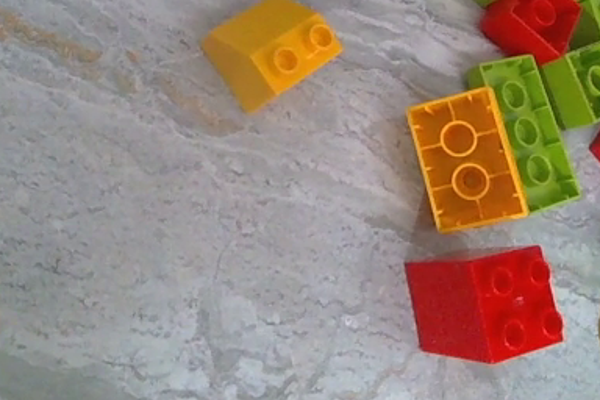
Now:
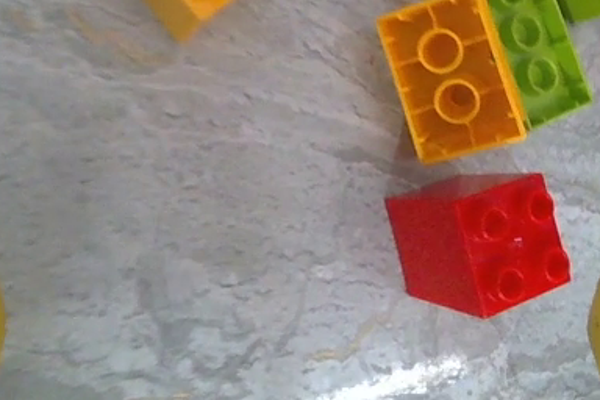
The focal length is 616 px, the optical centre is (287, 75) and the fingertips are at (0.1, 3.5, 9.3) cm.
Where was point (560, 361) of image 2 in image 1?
out of view
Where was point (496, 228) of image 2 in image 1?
[503, 285]
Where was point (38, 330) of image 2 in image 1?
[113, 344]
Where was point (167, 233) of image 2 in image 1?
[225, 272]
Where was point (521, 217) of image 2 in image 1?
[523, 280]
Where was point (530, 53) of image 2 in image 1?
[529, 150]
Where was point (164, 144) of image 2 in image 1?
[229, 196]
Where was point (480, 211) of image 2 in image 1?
[490, 269]
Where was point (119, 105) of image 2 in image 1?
[195, 159]
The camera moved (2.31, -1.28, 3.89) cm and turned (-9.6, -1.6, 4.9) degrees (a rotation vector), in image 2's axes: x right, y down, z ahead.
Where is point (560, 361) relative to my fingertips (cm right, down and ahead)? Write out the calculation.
Match in image 1: out of view, so can't triangulate
Estimated depth ≈ 21.0 cm
Right of the camera ≈ 9.4 cm
Down from the camera ≈ 9.9 cm
Offset = (right, down, depth) - fingertips = (9.4, 9.9, 21.0) - (0.1, 3.5, 9.3) = (9.3, 6.4, 11.7) cm
Would closing now pinch that exact spot? no
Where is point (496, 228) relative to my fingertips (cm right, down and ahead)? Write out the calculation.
Match in image 1: (503, 285)
Lens distortion: small
Without the rotation = (503, 285) rotated by (9.6, 1.6, -4.9) degrees = (526, 158)
Parallax in y = 158 - 228 = -70 px
Pixels from centre = 158 - 75 = 83 px
Depth = (focal length × move down - pixels from centre × move ahead) / parallax = (616 × (-1.28) - 83 × 3.89) / (-70) = (-788.48 - 322.87) / (-70) = -1111.35 / (-70) = 15.9 cm
Right of the camera = (x - centre x) × depth / focal length = (496 - 287) × 15.9 / 616 = 5.4 cm
Down from the camera = (y - centre y) × depth / focal length = (228 - 75) × 15.9 / 616 = 3.9 cm
Offset = (right, down, depth) - fingertips = (5.4, 3.9, 15.9) - (0.1, 3.5, 9.3) = (5.3, 0.4, 6.6) cm
Would closing now pinch that exact spot? no
